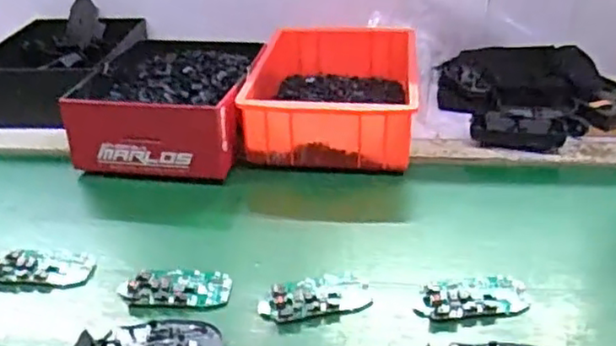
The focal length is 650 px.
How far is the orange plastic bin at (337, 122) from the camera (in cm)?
85.5
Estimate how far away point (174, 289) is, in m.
0.586
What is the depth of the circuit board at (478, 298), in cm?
56.5
